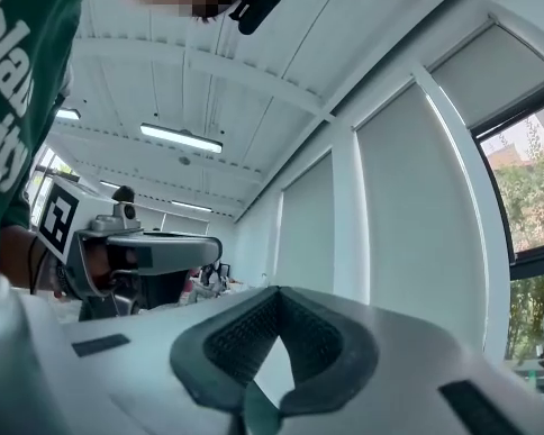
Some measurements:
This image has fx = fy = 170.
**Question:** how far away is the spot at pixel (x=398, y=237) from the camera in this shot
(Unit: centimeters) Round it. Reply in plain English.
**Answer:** The camera is 97 centimetres from the spot at pixel (x=398, y=237).

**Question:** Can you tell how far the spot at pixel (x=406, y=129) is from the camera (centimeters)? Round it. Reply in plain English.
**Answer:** Depth: 95 centimetres.

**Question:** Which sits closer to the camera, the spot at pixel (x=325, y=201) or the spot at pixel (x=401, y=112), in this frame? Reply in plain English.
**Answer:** It's the spot at pixel (x=401, y=112).

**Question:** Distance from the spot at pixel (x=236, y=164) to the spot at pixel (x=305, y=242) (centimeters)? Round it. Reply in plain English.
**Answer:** Estimated: 183 centimetres.

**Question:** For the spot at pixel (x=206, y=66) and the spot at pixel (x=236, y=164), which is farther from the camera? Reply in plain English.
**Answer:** That would be the spot at pixel (x=236, y=164).

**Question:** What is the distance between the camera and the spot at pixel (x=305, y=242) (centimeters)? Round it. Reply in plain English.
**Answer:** 201 centimetres.

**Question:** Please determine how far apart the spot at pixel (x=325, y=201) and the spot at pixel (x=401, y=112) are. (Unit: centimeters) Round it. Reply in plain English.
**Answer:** The distance is about 112 centimetres.

